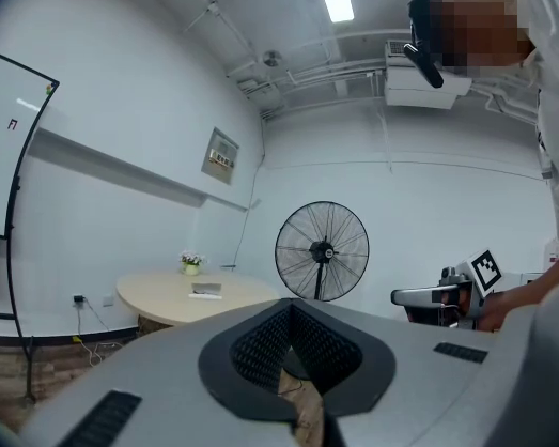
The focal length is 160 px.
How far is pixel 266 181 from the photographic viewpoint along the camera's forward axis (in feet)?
7.317

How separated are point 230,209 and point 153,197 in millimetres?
915

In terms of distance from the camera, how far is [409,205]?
1.421 meters

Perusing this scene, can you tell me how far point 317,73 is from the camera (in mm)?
1520

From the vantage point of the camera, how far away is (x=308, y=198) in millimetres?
1932

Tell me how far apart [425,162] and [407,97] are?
2.633ft

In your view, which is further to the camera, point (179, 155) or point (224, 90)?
point (224, 90)

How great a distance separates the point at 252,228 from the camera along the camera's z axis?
2195mm

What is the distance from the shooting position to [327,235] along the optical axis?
1.223 metres

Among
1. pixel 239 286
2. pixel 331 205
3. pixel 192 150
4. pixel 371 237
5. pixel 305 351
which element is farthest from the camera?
pixel 371 237

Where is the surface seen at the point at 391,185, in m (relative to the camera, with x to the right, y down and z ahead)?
(1.241, -0.417, 1.531)

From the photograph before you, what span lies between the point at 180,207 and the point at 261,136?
1626mm

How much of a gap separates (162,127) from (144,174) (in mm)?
435

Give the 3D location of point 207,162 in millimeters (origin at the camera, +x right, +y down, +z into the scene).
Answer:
(-777, -658, 1603)

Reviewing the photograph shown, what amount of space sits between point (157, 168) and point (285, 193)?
144.9cm

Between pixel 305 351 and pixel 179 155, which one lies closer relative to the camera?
pixel 305 351

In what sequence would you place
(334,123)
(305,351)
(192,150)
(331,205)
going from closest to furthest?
(305,351), (331,205), (192,150), (334,123)

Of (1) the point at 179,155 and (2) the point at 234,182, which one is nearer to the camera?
(1) the point at 179,155

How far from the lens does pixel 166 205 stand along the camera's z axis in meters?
1.372

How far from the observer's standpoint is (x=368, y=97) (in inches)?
64.37

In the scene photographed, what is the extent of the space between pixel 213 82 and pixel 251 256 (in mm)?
2198

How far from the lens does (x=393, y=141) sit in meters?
1.555

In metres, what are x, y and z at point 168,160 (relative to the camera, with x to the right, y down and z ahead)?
(-0.971, -0.536, 1.201)
